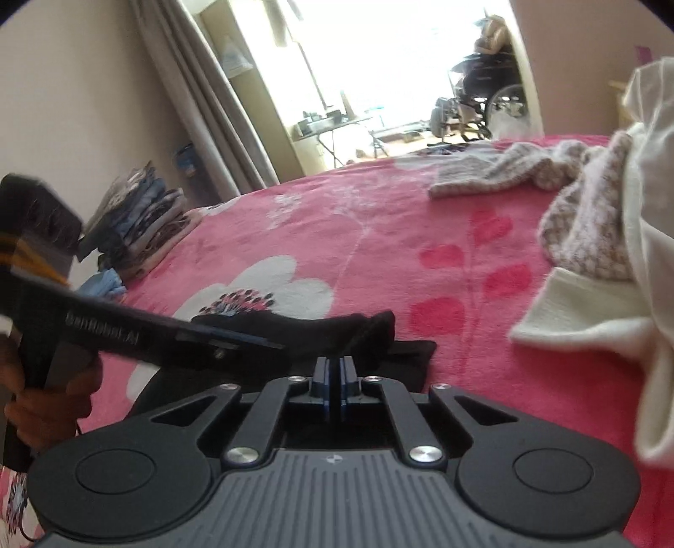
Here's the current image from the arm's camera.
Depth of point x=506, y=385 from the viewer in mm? The camera is 158 mm from point x=506, y=385.
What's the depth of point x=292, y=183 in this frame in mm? It's 706 mm away.
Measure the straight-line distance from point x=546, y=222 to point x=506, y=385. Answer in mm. My estimate is 165 mm.
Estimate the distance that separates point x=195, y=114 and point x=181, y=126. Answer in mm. I get 238 mm.
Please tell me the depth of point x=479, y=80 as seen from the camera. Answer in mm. It's 1406 mm away.
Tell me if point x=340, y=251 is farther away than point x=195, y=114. no
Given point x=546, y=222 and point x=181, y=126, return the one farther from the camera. Point x=181, y=126 is deeper.
